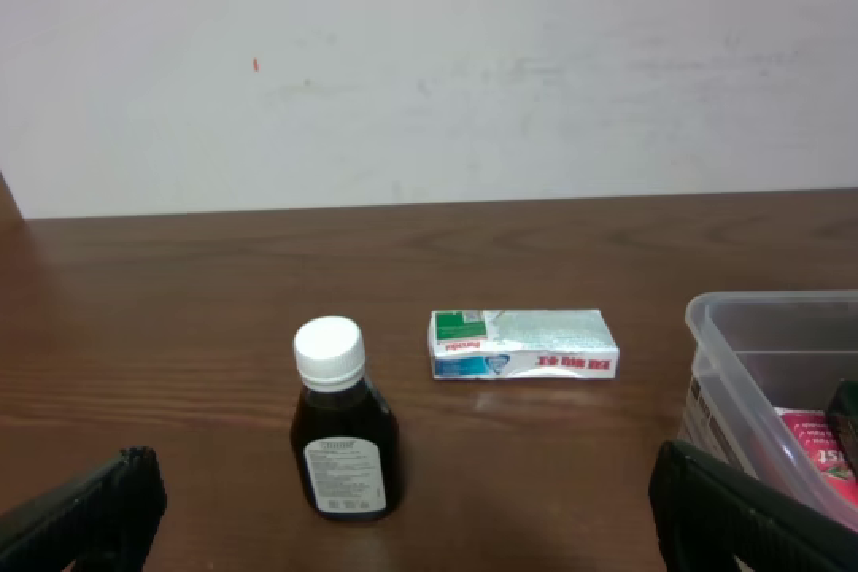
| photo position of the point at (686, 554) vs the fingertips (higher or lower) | Lower. |
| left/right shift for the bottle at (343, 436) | Left 22 mm. |
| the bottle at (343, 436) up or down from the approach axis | Down. |
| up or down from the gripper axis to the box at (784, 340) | Down. |
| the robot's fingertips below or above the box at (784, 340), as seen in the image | Below. |
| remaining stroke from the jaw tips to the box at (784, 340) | 148 mm. |
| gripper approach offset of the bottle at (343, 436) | 109 mm. |
